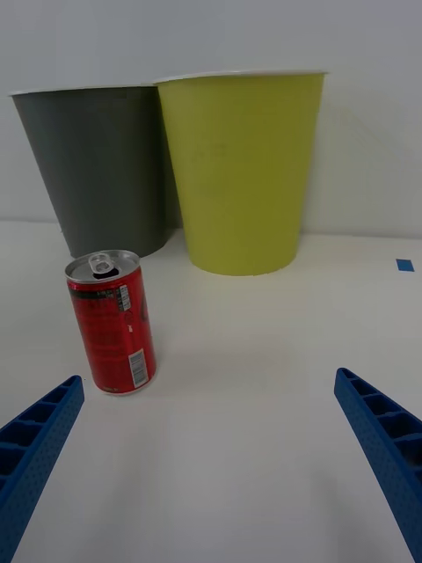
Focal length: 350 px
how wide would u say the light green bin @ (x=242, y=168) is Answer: 164 millimeters
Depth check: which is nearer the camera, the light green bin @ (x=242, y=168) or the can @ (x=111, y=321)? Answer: the can
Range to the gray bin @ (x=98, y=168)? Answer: 436 millimeters
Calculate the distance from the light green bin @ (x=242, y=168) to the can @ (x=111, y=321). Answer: 231 millimeters
